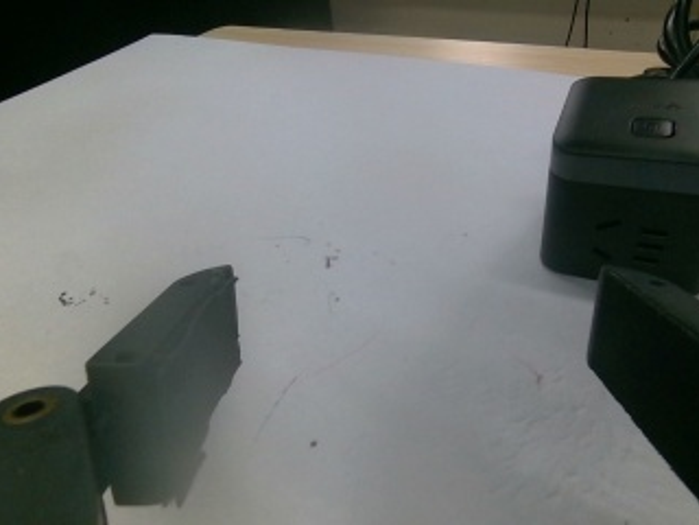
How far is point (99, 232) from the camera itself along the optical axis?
10.77 inches

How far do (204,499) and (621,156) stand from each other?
0.168 m

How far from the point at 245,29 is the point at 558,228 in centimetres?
55.5

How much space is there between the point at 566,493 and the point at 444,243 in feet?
0.366

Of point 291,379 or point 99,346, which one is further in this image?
point 99,346

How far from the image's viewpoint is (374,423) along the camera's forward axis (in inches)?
6.09

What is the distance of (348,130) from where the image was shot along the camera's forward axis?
31.0 cm

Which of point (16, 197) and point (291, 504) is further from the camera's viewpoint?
point (16, 197)

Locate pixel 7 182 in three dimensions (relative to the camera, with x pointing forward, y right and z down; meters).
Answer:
(0.345, -0.242, -0.056)

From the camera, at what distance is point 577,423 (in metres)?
0.141

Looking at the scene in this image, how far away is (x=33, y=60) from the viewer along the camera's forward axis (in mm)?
761

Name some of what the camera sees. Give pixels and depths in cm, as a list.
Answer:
- cube (654,173): 14.3 cm

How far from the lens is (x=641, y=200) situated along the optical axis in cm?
15.0

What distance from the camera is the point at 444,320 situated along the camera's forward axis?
18.0 cm

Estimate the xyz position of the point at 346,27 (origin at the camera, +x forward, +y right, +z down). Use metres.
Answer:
(1.600, -0.009, -0.793)

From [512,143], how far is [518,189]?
4.5 cm

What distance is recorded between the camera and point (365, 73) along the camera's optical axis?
373 millimetres

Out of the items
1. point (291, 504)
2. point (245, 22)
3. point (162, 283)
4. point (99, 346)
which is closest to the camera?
point (291, 504)
